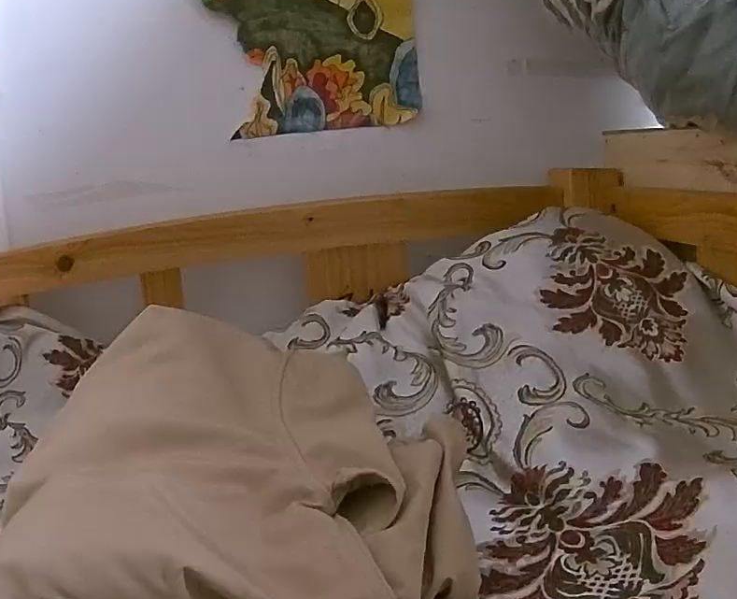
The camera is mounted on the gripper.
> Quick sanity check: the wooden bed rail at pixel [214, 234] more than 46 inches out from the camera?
No.
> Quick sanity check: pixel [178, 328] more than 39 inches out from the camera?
No.
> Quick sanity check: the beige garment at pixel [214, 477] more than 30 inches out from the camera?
No.
